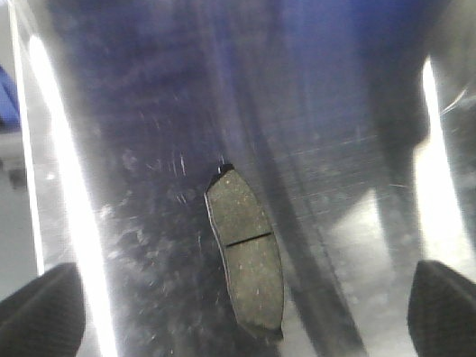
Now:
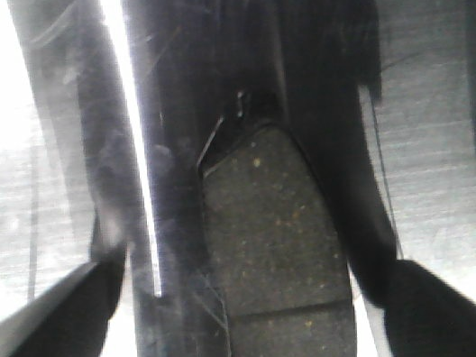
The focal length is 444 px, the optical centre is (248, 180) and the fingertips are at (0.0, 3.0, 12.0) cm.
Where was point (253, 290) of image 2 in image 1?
[232, 232]
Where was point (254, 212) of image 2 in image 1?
[229, 200]
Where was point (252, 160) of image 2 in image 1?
[225, 181]
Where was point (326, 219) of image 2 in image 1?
[257, 197]
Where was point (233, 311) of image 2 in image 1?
[225, 242]
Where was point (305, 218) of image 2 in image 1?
[248, 200]
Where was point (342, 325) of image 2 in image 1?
[270, 242]
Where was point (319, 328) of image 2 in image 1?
[261, 245]
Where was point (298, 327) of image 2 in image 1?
[253, 246]
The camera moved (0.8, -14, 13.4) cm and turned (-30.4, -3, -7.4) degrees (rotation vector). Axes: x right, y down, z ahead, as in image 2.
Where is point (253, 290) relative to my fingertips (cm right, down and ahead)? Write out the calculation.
Match in image 1: (232, 232)
Lens distortion: small
Corrected for the turn = (232, 232) rotated by (30.4, 3, 7.4) degrees = (265, -16)
Shift in y = -16 - 290 = -306 px
Pixels from centre = -16 - 180 = -196 px
Depth = (focal length · move down - pixels from centre · move ahead) / shift = (444 · (-14) - (-196) · 13.4) / (-306) = (-6216 - (-2626.4)) / (-306) = -3589.6 / (-306) = 11.7 cm
Right of the camera = (x - centre x) · depth / focal length = (253 - 248) · 11.7 / 444 = 0.1 cm
Down from the camera = (y - centre y) · depth / focal length = (290 - 180) · 11.7 / 444 = 2.9 cm
From the fingertips = (right, down, depth) - fingertips = (0.1, 2.9, 11.7) - (0.0, 3.0, 12.0) = (0.1, -0.1, -0.3) cm
Would closing now pinch that exact spot? yes
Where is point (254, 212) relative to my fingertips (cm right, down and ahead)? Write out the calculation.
Match in image 1: (229, 200)
Lens distortion: small
Corrected for the turn = (229, 200) rotated by (30.4, 3, 7.4) degrees = (266, -55)
Shift in y = -55 - 212 = -267 px
Pixels from centre = -55 - 180 = -235 px
Depth = (focal length · move down - pixels from centre · move ahead) / shift = (444 · (-14) - (-235) · 13.4) / (-267) = (-6216 - (-3149)) / (-267) = -3067 / (-267) = 11.5 cm
Right of the camera = (x - centre x) · depth / focal length = (254 - 248) · 11.5 / 444 = 0.2 cm
Down from the camera = (y - centre y) · depth / focal length = (212 - 180) · 11.5 / 444 = 0.8 cm
From the fingertips = (right, down, depth) - fingertips = (0.2, 0.8, 11.5) - (0.0, 3.0, 12.0) = (0.2, -2.2, -0.5) cm
Would closing now pinch that exact spot? no
